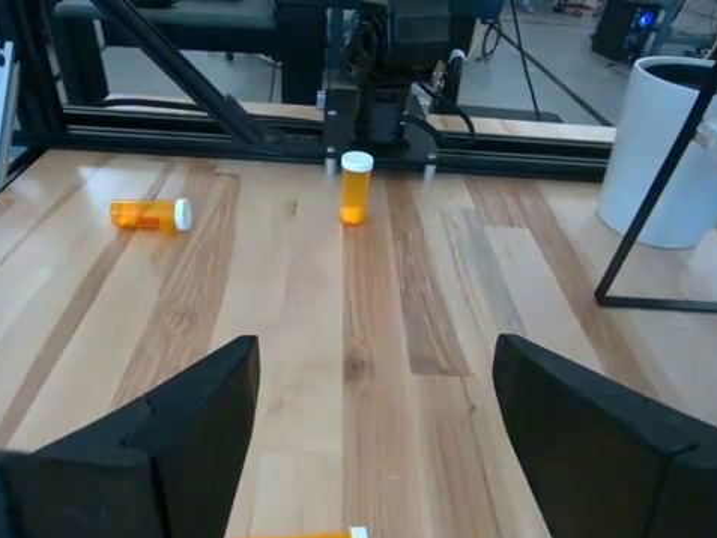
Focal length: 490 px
**Question:** A point further along the ray from the white cap at <355, 160> past the orange medicine bottle at <136, 215> lies on which side of the orange medicine bottle at <136, 215>, right or left? Format: JSON
**Answer:** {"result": "left"}

**Question:** Looking from the camera, where would a wedge on the white cap at <355, 160> stop it from drifting sideways into the orange medicine bottle at <136, 215>, left or right? Format: JSON
**Answer:** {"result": "left"}

